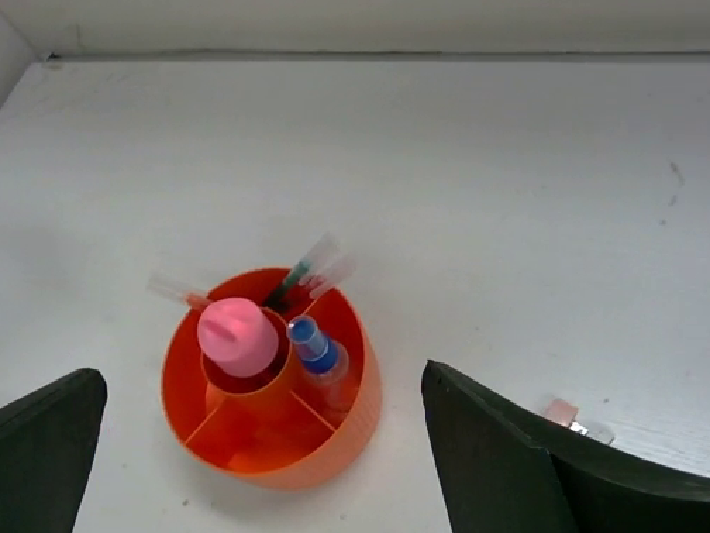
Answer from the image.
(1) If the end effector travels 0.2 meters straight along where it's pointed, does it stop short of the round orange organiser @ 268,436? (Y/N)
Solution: N
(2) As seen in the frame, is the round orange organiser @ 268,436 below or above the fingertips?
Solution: below
